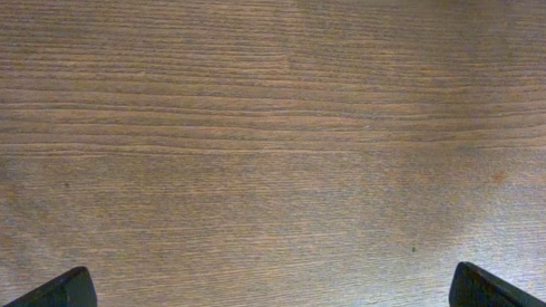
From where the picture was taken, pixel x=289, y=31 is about 22.5 centimeters away.
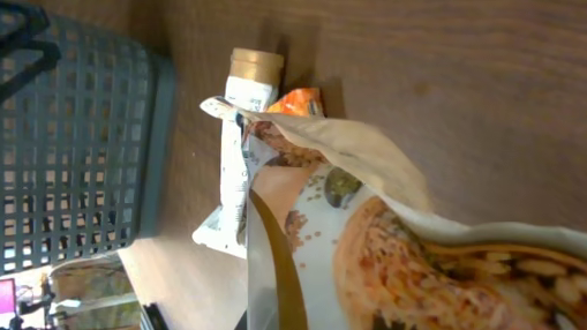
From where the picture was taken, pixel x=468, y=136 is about 21.3 centimeters away.
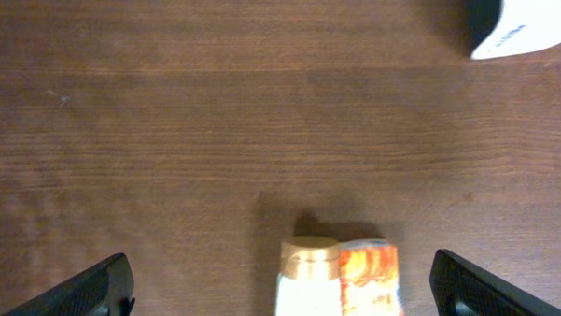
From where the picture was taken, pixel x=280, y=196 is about 27.9 centimeters away.
